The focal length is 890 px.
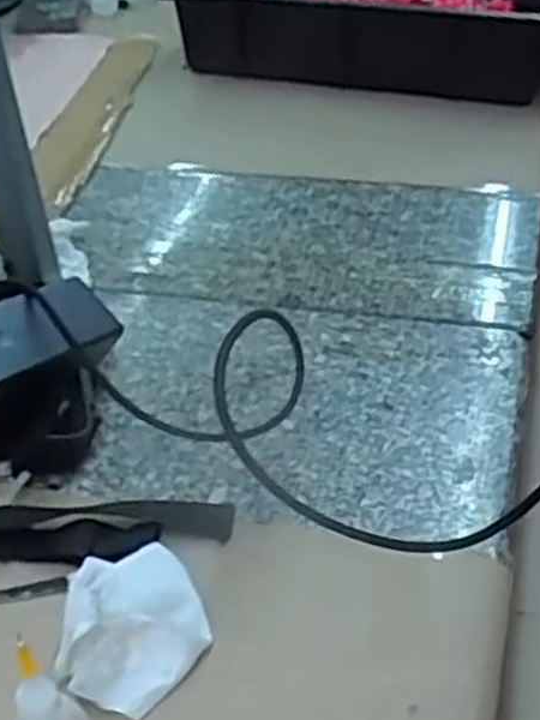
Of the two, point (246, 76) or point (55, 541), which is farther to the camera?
point (246, 76)

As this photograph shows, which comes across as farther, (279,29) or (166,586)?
(279,29)

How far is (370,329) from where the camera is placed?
2.193ft

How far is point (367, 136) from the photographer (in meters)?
1.104

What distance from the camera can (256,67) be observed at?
1.137 m

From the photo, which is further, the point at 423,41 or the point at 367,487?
the point at 423,41

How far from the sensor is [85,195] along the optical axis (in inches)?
35.60

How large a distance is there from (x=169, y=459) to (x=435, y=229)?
0.367 m

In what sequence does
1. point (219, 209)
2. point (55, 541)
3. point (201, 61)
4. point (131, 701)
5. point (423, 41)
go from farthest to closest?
1. point (201, 61)
2. point (423, 41)
3. point (219, 209)
4. point (55, 541)
5. point (131, 701)

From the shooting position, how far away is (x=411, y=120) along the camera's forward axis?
1.070 metres

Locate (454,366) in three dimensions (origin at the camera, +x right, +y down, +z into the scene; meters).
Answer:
(0.128, 0.006, 0.619)

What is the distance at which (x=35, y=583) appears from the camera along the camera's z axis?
473 millimetres

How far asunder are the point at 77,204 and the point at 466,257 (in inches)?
14.62

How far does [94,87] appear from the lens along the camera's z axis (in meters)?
1.089

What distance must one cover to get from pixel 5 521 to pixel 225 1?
30.63 inches

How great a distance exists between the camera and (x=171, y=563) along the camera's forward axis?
45.6 centimetres

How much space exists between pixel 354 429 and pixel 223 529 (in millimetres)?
122

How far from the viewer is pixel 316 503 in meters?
0.517

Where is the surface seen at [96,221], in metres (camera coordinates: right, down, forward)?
(-0.158, -0.122, 0.865)

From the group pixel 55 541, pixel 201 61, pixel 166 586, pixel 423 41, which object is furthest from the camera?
pixel 201 61

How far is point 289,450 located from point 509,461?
5.36 inches

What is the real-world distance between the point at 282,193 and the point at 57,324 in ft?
1.226

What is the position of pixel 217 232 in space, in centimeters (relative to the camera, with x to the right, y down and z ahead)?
(-4.5, -10.9, 82.7)
